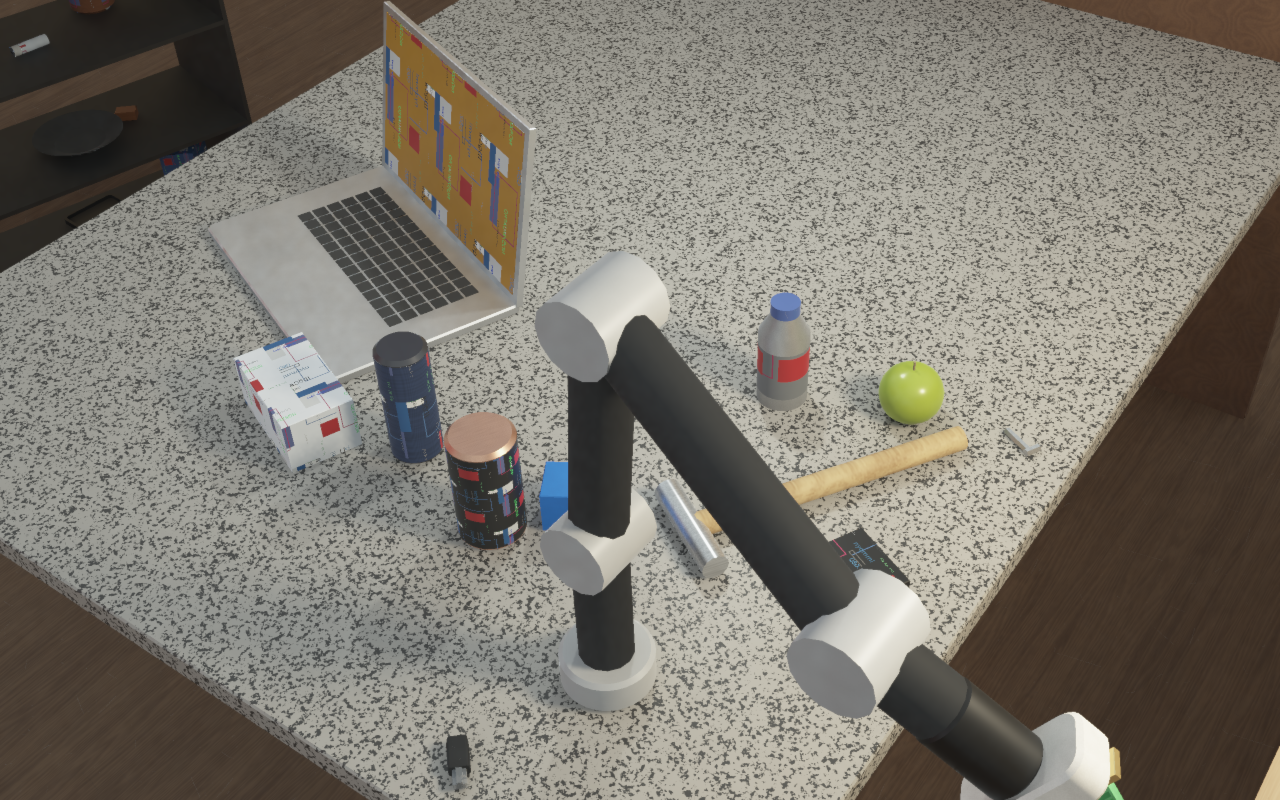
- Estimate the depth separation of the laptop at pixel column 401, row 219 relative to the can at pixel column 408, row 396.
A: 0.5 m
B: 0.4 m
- B
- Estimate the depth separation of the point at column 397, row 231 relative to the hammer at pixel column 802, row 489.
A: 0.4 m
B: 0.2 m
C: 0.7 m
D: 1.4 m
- A
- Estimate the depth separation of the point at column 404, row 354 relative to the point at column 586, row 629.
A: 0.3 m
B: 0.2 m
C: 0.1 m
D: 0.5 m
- B
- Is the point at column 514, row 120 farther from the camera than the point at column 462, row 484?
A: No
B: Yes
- B
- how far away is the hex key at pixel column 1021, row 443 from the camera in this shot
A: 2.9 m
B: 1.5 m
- B
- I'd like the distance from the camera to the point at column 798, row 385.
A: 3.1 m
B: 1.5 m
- B
